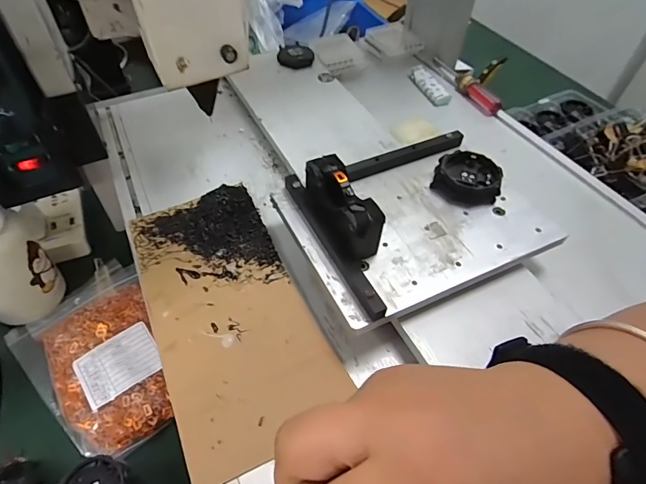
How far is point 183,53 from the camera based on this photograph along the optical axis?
0.769 ft

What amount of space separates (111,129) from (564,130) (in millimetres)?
603

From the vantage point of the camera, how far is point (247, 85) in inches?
19.13

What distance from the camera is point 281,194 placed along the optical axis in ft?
1.17

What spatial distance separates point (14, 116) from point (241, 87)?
23.3cm

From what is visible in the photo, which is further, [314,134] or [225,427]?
[314,134]

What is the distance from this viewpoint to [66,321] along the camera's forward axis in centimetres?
44.5

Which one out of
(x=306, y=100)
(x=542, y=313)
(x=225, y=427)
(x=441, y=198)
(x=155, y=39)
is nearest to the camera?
(x=155, y=39)

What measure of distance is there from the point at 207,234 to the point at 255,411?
157mm

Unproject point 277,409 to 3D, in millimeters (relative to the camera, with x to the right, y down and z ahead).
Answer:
(-32, 114, 277)

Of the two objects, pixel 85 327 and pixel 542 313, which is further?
pixel 85 327

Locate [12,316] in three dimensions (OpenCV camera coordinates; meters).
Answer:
(-0.350, 0.083, 0.445)

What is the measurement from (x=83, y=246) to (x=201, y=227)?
10.16 inches

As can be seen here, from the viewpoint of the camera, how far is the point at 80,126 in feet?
1.31

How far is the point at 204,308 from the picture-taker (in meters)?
0.32

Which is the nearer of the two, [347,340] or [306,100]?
[347,340]

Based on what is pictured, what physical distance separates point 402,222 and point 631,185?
14.69 inches

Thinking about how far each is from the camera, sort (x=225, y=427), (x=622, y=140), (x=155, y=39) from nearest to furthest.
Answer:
1. (x=155, y=39)
2. (x=225, y=427)
3. (x=622, y=140)

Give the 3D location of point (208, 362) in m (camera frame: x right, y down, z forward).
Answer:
(-0.083, 0.087, 0.294)

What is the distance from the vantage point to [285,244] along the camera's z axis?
0.37 metres

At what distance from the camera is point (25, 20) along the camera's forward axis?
324mm

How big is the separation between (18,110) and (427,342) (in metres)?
0.40

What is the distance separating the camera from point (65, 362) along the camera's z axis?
1.363ft
